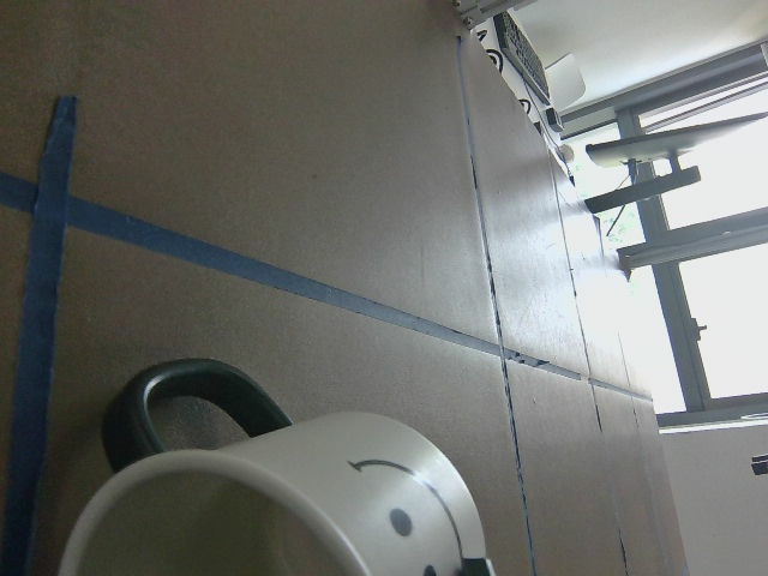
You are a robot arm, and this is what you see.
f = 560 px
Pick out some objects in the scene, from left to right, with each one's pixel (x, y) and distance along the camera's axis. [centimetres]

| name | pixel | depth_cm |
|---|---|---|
| white smiley face mug | [336, 493] | 12.5 |
| computer monitor | [667, 144] | 117.8 |

